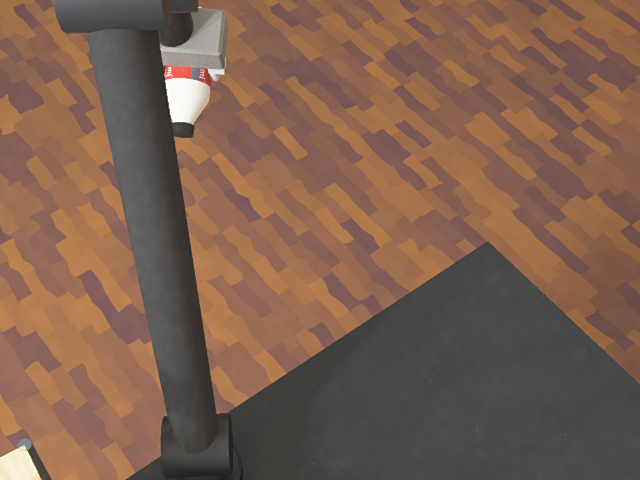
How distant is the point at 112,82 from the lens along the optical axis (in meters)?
0.81

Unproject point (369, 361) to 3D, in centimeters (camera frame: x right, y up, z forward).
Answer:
(6.8, -16.8, 140.2)

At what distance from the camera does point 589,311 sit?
8.151 ft

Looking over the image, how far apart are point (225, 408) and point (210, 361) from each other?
131 mm

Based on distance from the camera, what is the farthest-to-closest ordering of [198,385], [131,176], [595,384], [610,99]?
1. [610,99]
2. [595,384]
3. [198,385]
4. [131,176]

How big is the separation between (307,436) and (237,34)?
6.478ft

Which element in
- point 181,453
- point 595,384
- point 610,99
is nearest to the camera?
point 181,453

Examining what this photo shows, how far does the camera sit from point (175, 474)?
1.20 m

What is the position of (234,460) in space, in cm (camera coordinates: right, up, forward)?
(-10.8, -27.8, 127.9)

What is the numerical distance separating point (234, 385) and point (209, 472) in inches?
46.26

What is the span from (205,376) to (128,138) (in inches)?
13.72

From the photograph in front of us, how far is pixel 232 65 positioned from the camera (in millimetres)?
3007

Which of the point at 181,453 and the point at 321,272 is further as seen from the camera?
the point at 321,272

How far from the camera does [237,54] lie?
119.48 inches

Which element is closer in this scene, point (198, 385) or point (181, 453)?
point (198, 385)

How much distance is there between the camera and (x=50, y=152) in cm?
281.1

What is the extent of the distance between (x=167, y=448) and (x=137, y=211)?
38.5 cm

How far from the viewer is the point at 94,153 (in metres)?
2.81

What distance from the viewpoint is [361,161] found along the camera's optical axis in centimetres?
277.9

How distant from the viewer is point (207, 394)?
1.13 meters

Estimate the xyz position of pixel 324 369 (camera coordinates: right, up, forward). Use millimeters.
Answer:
(6, -178, 1395)

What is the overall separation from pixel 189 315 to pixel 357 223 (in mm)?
1647

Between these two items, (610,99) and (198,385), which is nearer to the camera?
(198,385)
